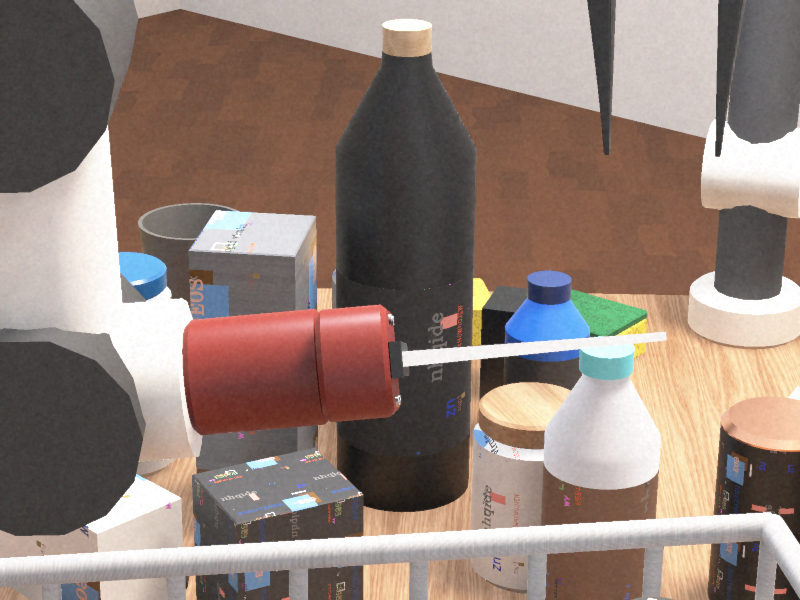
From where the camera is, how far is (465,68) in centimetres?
464.6

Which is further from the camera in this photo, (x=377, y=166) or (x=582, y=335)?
(x=582, y=335)

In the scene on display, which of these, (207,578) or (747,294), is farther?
(747,294)

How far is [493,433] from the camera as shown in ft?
3.718

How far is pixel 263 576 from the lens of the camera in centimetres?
106.9

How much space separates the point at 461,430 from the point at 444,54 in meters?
3.487

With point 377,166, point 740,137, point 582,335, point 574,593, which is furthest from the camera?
point 740,137

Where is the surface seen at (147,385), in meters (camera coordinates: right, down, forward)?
(-0.118, 0.040, 0.909)

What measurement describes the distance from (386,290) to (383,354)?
322 millimetres

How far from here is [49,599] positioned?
2.559 feet

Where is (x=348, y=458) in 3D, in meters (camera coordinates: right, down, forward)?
(-0.033, 0.103, 1.264)

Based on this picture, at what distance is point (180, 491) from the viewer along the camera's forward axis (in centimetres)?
128.2

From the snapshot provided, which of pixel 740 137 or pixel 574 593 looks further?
pixel 740 137

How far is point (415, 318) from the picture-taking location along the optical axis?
1.207 metres

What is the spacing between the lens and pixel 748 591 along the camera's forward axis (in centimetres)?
112.1

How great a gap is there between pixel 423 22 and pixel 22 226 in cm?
39.0

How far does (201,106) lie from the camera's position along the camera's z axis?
14.522 feet

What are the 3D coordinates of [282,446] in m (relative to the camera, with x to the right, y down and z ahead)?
(-0.072, 0.090, 1.194)

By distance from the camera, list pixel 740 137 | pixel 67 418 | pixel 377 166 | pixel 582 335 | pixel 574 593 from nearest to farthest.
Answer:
pixel 67 418, pixel 574 593, pixel 377 166, pixel 582 335, pixel 740 137

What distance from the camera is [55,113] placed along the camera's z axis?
2.729ft

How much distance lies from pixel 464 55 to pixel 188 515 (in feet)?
11.396

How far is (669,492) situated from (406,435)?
0.609ft

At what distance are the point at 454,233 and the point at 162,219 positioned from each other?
34.8cm
